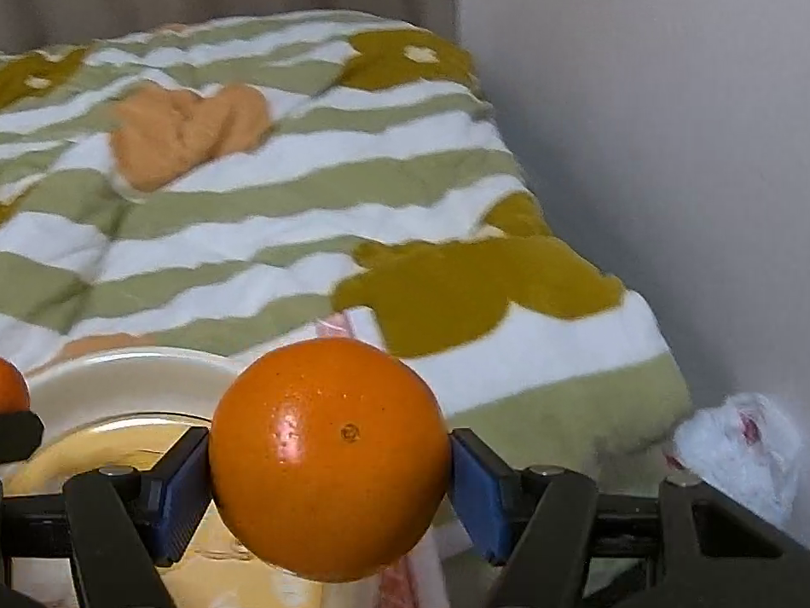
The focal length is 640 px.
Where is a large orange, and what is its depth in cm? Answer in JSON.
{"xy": [328, 443], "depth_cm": 11.7}
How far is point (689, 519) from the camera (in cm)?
7.4
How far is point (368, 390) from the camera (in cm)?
12.4
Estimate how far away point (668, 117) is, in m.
0.632
